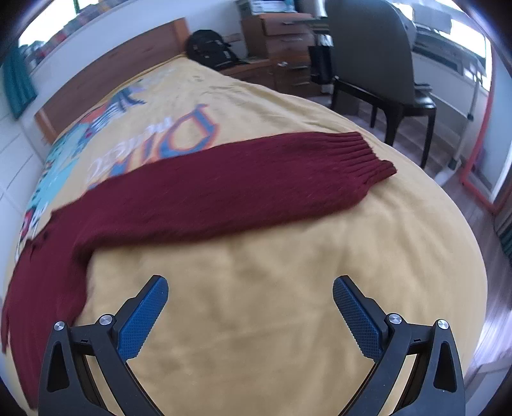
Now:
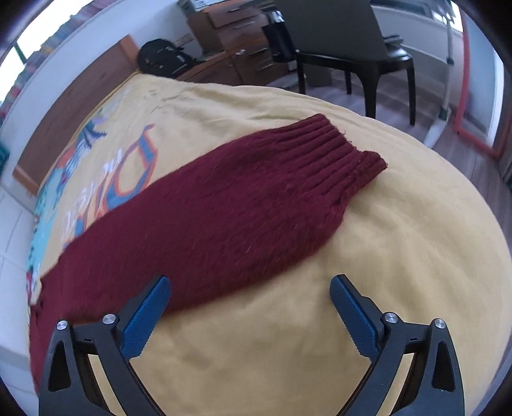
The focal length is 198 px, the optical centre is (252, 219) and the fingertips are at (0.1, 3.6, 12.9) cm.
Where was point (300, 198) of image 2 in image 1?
[342, 175]
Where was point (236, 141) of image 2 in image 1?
[296, 133]
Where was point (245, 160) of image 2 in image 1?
[304, 147]
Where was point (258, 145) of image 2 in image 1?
[314, 140]
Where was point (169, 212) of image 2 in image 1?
[240, 167]
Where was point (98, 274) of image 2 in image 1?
[149, 203]
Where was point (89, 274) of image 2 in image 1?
[136, 203]
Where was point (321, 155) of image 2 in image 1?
[356, 156]
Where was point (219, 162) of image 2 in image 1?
[284, 143]
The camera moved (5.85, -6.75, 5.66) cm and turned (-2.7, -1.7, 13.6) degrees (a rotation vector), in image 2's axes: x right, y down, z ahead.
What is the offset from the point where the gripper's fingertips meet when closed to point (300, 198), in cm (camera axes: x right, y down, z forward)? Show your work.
Match in image 1: (342, 175)
Lens distortion: too large to triangulate
Depth by eye ≈ 15.0 cm
Right of the camera ≈ 3.8 cm
Down from the camera ≈ -1.7 cm
Offset = (right, down, depth) - fingertips = (3.8, -1.7, 15.0) - (0.1, 3.6, 12.9) = (3.7, -5.3, 2.1) cm
Between the fingers? no
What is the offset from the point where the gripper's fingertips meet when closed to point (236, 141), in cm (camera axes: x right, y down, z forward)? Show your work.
Match in image 1: (296, 133)
Lens distortion: too large to triangulate
Depth by eye ≈ 21.1 cm
Right of the camera ≈ -1.9 cm
Down from the camera ≈ -8.8 cm
Offset = (right, down, depth) - fingertips = (-1.9, -8.8, 21.1) - (0.1, 3.6, 12.9) = (-2.0, -12.4, 8.2) cm
Between the fingers? no
